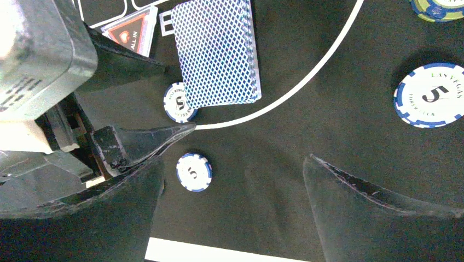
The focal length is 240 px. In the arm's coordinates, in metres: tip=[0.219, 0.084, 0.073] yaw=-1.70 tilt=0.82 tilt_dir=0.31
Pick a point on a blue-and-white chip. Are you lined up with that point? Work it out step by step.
Blue-and-white chip: pixel (429, 93)
Going straight down, the gripper lands at: (265, 140)
Error right in the image ≈ 0.112 m
Error up in the image ≈ 0.041 m
Image right, in the arm's axes = (cos(yaw), sin(yaw)) = (cos(-1.70), sin(-1.70)) = (-0.129, -0.992)
Image up, in the arm's axes = (-sin(yaw), cos(yaw)) = (0.992, -0.129)
Move = error right × image right + error up × image up = 0.112 × (-0.129, -0.992) + 0.041 × (0.992, -0.129) = (0.026, -0.116) m
New position = tip + move = (0.219, 0.084) + (0.026, -0.116) = (0.245, -0.032) m
Length of the move = √(0.026² + (-0.116)²) = 0.119 m
Lined up (within 0.02 m)? 0.119 ≥ 0.02, so no
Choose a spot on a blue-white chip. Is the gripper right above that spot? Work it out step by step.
Blue-white chip: pixel (193, 168)
Going straight down, the gripper lands at: (265, 140)
Error right in the image ≈ -0.071 m
Error up in the image ≈ -0.033 m
Image right, in the arm's axes = (cos(yaw), sin(yaw)) = (cos(-1.70), sin(-1.70)) = (-0.129, -0.992)
Image up, in the arm's axes = (-sin(yaw), cos(yaw)) = (0.992, -0.129)
Move = error right × image right + error up × image up = -0.071 × (-0.129, -0.992) + (-0.033) × (0.992, -0.129) = (-0.024, 0.075) m
New position = tip + move = (0.219, 0.084) + (-0.024, 0.075) = (0.195, 0.159) m
Length of the move = √((-0.024)² + 0.075²) = 0.079 m
Lined up (within 0.02 m)? 0.079 ≥ 0.02, so no
